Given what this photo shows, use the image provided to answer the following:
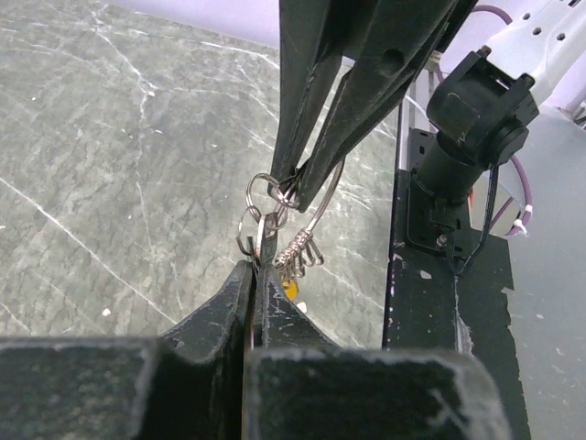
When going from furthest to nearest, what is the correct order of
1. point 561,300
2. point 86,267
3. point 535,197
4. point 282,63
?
point 535,197, point 561,300, point 86,267, point 282,63

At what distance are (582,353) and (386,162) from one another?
0.271 meters

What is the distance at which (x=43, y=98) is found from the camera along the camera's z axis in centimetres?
44.8

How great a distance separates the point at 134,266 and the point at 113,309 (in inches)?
1.66

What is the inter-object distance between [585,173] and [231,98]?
1.604 ft

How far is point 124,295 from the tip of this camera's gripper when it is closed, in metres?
0.214

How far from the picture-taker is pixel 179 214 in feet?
1.246

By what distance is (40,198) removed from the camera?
1.184 ft

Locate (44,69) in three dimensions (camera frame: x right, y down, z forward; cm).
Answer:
(-31.6, -19.2, 48.5)

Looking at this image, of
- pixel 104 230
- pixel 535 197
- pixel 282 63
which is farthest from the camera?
pixel 535 197

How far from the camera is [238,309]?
96 mm

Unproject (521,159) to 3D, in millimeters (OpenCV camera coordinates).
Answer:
(305, -80, 541)

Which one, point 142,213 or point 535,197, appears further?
point 535,197

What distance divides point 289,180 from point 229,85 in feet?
1.321

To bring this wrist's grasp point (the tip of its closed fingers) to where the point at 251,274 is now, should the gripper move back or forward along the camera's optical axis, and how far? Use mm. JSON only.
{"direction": "back", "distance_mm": 21}

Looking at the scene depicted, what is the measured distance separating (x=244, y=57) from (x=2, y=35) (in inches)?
12.99

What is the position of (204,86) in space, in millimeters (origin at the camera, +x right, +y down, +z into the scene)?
(-118, -177, 522)

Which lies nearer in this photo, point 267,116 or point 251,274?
point 251,274

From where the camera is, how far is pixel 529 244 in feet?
1.443

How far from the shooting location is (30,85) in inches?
18.10

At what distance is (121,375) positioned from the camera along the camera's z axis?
0.032 meters

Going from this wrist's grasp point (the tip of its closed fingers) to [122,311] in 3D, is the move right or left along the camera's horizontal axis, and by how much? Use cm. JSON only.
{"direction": "left", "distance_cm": 12.3}

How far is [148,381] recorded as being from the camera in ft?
0.105

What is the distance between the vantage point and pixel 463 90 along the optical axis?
1.188 ft

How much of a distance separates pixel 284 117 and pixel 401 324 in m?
0.249

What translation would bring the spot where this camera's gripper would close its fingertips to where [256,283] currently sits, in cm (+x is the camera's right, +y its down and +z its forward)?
(0.2, 0.1, -3.0)

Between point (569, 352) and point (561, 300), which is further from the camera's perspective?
point (561, 300)
